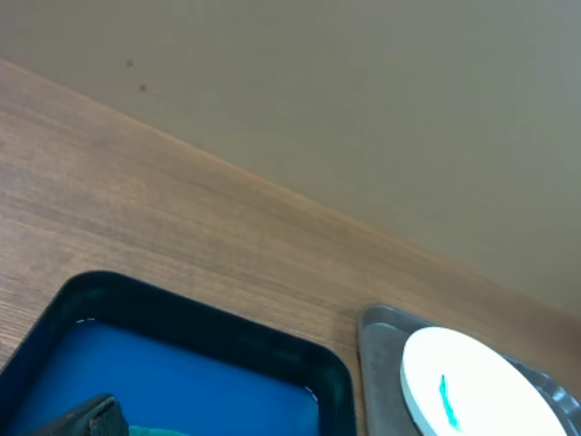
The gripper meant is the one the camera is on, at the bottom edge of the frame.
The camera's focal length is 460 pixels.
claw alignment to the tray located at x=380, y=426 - Right 2.0 cm, down 20.1 cm
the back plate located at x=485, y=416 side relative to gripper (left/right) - Right
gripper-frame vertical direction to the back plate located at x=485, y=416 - Down
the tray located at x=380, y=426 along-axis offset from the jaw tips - 18.8 cm
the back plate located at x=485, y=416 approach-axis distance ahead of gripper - 24.9 cm
